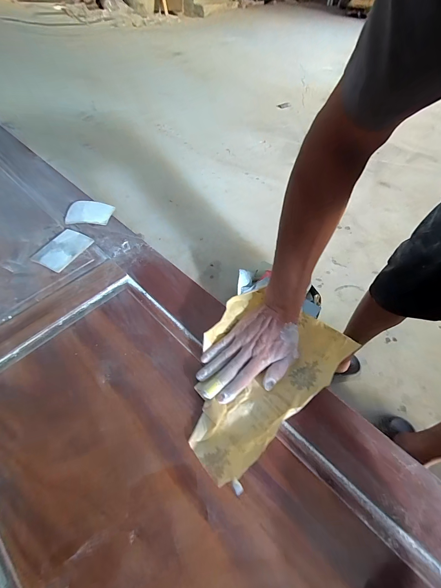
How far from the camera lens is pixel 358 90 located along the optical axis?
0.225 metres

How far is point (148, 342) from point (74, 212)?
1.228ft

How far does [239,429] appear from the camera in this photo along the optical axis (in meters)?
0.359

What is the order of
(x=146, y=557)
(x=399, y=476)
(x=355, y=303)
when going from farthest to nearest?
(x=355, y=303), (x=399, y=476), (x=146, y=557)

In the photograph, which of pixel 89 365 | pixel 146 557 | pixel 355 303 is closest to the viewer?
pixel 146 557

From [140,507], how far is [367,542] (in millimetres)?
261

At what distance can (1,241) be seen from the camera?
0.551m

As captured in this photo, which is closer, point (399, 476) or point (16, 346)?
point (399, 476)

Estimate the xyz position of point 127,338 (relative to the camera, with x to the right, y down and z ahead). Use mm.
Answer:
(-153, 73, 433)

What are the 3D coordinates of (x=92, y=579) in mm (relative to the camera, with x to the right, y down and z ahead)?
(-133, 297, 273)

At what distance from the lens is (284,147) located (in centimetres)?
157.7

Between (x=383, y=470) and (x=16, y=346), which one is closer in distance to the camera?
(x=383, y=470)

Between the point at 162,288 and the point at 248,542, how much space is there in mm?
376

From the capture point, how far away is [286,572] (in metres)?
0.279

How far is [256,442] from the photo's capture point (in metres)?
0.340

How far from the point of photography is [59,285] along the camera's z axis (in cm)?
49.1

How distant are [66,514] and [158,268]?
37.5 centimetres

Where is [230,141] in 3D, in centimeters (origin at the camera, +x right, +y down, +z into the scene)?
(6.1, -92.7, 160.3)

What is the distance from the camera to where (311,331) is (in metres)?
0.429

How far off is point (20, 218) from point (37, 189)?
0.353 feet

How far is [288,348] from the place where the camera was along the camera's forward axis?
39.5 cm

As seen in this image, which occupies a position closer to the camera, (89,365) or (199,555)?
(199,555)

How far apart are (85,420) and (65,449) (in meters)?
0.038
